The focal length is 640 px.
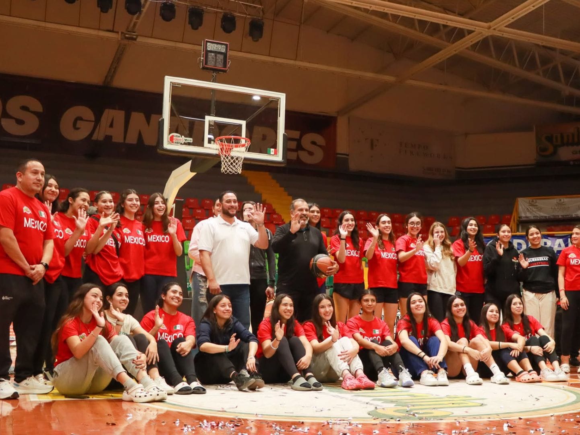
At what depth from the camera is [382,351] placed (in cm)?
576

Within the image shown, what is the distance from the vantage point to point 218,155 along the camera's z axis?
29.3ft

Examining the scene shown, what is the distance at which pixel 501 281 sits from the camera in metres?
7.09

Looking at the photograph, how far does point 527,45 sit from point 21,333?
15483mm

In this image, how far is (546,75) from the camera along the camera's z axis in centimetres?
1850

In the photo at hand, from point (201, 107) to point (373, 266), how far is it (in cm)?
364

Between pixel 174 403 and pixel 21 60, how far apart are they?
45.7 ft

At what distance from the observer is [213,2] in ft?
51.7

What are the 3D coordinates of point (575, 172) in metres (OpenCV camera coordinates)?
(8.36, -1.32, 18.33)

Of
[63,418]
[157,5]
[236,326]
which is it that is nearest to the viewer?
[63,418]

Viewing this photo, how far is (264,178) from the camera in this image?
18.4 metres

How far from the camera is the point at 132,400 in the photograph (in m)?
4.59

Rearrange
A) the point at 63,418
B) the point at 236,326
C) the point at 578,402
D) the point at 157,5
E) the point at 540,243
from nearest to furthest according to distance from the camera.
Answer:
the point at 63,418 → the point at 578,402 → the point at 236,326 → the point at 540,243 → the point at 157,5

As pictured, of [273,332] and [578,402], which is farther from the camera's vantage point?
[273,332]

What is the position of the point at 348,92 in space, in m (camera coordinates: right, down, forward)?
(1.74, -3.72, 18.90)

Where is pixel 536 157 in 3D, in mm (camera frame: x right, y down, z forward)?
(7315, -1787, 18611)

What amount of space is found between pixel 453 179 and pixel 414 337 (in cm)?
1411

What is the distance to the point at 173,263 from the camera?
6.10 meters

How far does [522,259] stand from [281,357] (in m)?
3.32

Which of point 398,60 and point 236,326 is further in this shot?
point 398,60

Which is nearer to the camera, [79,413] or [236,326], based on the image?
[79,413]

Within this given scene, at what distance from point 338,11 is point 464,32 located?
3925 mm

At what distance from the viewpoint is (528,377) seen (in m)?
5.95
